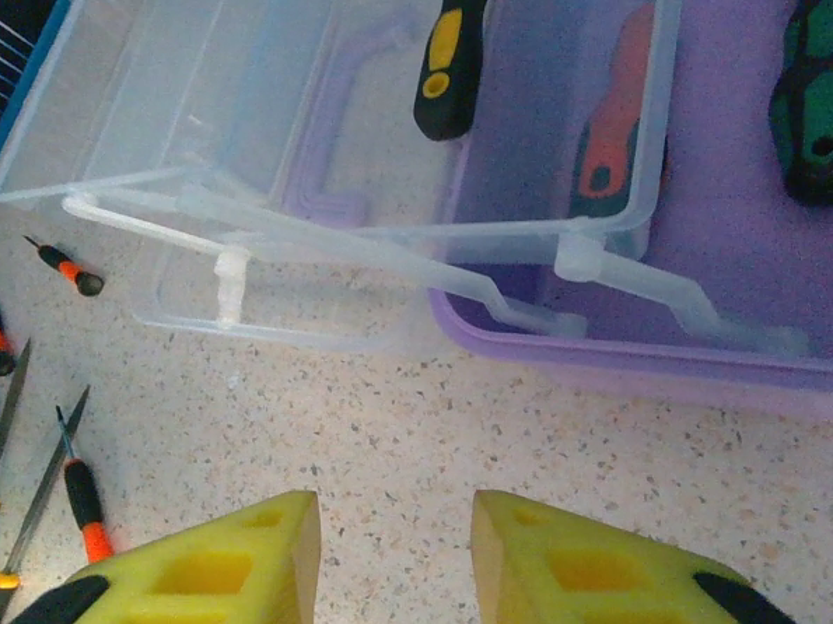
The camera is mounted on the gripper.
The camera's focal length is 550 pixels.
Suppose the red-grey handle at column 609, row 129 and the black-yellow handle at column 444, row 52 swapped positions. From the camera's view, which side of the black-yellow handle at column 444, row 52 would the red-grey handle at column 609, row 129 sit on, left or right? Left
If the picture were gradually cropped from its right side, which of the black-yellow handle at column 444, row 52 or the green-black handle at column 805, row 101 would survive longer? The black-yellow handle
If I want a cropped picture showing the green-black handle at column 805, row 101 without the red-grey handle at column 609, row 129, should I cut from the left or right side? Left
